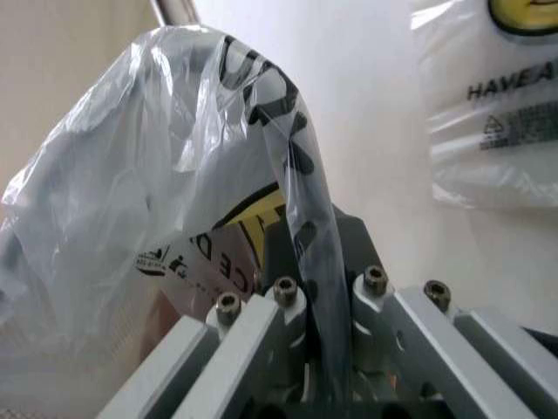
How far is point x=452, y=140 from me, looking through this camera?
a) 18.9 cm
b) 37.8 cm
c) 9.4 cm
b
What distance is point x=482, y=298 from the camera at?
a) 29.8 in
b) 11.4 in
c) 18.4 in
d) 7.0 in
c
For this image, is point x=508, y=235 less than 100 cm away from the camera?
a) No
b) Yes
b
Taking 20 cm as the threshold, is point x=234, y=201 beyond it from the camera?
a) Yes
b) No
b
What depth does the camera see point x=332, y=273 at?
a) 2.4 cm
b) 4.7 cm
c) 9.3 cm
c
